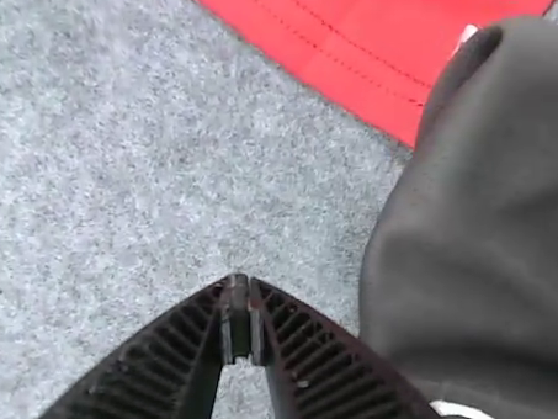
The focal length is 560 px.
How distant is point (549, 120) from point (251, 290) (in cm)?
9.1

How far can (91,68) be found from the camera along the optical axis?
0.170 metres

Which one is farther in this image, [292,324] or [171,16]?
[171,16]

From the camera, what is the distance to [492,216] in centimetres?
15.4

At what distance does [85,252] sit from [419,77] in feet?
0.380

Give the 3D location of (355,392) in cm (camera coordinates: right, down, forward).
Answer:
(1.2, 3.0, 9.2)

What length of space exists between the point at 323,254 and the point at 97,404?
0.097 metres

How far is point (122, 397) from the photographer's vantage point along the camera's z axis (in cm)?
9.0

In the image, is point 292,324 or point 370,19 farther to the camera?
point 370,19

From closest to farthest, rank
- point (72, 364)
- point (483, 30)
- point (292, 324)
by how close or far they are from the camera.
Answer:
point (292, 324) → point (483, 30) → point (72, 364)

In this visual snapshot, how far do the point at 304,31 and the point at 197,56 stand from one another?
33mm

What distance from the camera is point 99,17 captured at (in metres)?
0.168

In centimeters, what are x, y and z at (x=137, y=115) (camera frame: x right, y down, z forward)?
(-4.4, -2.9, 17.2)

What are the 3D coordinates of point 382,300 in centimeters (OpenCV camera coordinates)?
(2.9, 2.6, 16.1)

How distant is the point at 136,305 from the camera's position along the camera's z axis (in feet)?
0.595

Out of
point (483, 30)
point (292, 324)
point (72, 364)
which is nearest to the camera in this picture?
point (292, 324)

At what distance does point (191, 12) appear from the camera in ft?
0.543

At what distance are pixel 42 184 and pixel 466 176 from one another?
12.8 cm

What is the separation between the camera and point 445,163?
0.499 feet

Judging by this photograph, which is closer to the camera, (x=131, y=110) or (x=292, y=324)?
(x=292, y=324)

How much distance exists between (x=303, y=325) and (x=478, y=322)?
2.85 inches

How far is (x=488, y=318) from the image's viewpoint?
0.160m

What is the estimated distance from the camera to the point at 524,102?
14.8 cm
